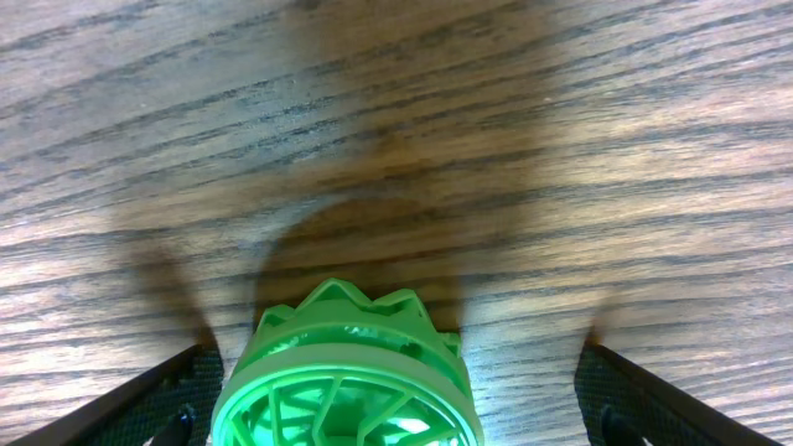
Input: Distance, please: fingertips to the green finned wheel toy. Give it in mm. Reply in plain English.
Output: The fingertips are 32 millimetres from the green finned wheel toy.
